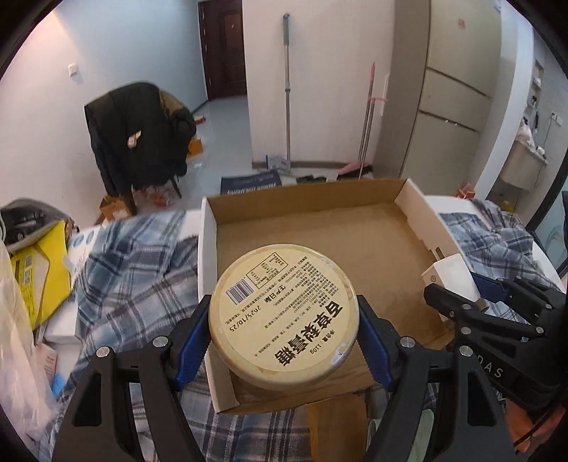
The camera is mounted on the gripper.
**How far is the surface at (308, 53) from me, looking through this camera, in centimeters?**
96.2 cm

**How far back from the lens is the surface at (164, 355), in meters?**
0.064 m

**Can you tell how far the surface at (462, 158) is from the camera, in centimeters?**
92.8 cm

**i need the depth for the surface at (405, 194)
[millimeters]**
237 mm

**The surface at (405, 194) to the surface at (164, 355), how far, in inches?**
11.0 in

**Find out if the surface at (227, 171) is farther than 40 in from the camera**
Yes

